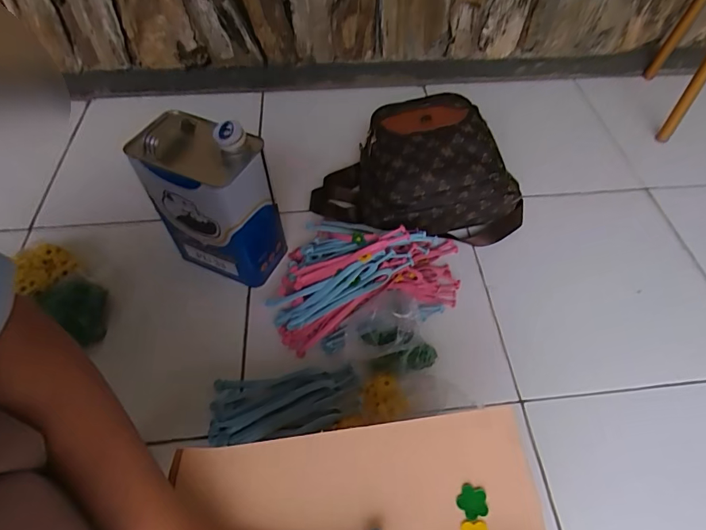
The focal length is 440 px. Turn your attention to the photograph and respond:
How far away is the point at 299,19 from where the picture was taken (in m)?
0.92

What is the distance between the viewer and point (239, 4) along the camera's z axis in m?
0.88

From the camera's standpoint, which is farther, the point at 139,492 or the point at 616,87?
the point at 616,87

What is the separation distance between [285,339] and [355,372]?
12.4 cm

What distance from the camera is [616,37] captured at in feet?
3.20

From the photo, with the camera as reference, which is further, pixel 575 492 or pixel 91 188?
pixel 91 188

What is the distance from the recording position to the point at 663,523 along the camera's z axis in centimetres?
56.8

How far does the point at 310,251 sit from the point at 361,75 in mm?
538

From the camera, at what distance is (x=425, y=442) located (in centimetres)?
36.6

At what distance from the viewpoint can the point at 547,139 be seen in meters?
1.15

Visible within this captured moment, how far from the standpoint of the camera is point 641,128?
1.08 metres

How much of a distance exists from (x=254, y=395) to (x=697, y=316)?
70.6 cm

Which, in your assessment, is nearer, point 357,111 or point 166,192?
point 166,192

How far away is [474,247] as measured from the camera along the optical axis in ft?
2.51

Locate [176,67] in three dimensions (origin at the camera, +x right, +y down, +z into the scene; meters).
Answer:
(-0.386, -0.436, 0.968)

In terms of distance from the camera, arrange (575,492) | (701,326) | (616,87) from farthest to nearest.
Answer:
(616,87)
(701,326)
(575,492)

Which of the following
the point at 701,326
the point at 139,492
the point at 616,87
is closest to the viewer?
the point at 139,492

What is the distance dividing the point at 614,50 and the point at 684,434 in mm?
870

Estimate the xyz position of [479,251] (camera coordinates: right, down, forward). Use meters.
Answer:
(0.226, -0.026, 0.766)

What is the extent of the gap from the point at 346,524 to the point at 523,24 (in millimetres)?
1019

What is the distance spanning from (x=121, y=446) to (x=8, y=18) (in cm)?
98.4

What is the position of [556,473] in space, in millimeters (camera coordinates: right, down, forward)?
(279, 283, 595)

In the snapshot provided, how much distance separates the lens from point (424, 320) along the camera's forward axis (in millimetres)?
674
